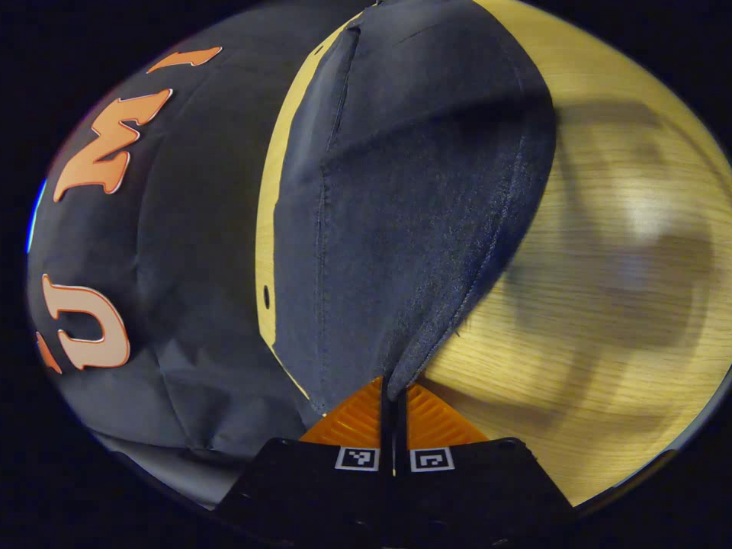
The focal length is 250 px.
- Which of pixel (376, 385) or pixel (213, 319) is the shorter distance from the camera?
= pixel (376, 385)
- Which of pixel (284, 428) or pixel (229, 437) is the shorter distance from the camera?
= pixel (229, 437)
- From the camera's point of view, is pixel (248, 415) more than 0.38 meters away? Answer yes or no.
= Yes
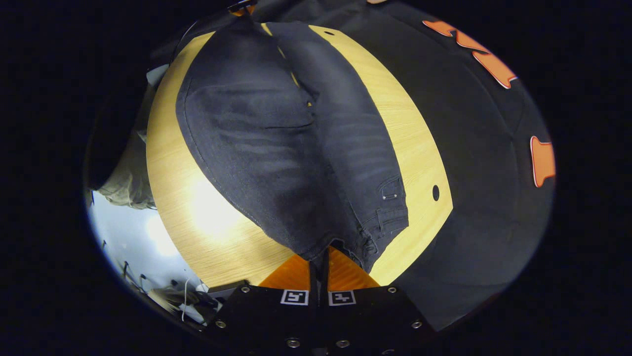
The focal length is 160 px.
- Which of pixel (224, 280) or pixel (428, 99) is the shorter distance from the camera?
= pixel (224, 280)
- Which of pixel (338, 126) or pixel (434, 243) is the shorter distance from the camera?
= pixel (338, 126)
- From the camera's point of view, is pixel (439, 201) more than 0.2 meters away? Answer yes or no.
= Yes
